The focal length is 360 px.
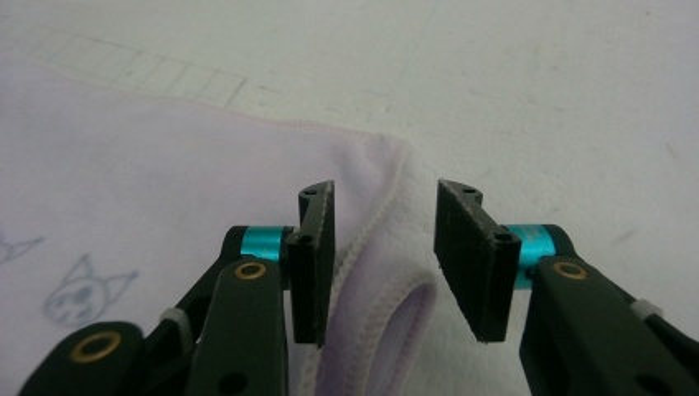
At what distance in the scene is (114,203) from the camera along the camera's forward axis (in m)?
0.160

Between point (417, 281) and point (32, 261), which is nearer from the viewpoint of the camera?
point (417, 281)

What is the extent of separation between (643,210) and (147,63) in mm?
244

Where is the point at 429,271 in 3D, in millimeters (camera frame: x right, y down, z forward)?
(23, 21, 103)

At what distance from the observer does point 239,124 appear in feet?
0.558

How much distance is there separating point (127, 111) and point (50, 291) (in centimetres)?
9.3

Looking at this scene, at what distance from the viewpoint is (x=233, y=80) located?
0.185 metres

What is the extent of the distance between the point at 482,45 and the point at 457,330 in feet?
0.429

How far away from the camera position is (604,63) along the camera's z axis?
15.5 centimetres

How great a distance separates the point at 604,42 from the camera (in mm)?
160

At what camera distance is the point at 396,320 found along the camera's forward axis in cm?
9.6

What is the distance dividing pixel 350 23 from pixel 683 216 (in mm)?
166

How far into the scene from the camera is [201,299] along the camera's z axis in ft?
0.221

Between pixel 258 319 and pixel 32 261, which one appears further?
pixel 32 261

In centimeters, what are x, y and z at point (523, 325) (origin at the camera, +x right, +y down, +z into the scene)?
(5.5, 4.0, 11.2)

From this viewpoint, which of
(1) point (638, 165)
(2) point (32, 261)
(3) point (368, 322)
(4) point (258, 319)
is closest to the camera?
(4) point (258, 319)

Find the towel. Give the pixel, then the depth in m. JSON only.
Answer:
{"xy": [164, 165], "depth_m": 0.166}

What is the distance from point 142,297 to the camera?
137 millimetres
